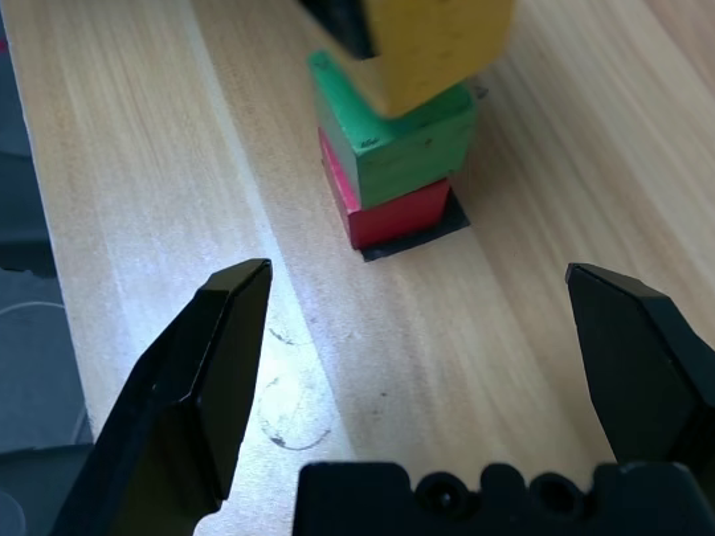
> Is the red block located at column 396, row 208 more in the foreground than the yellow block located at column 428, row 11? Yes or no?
no
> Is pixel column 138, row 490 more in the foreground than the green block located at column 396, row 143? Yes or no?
yes
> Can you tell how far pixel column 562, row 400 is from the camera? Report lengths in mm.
Somewhere near 200 millimeters.
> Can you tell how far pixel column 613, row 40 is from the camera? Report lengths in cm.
It's roughly 25.3 centimeters from the lens.
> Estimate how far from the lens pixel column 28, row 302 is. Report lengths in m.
Its depth is about 1.058 meters.
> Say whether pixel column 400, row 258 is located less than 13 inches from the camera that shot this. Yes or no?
yes
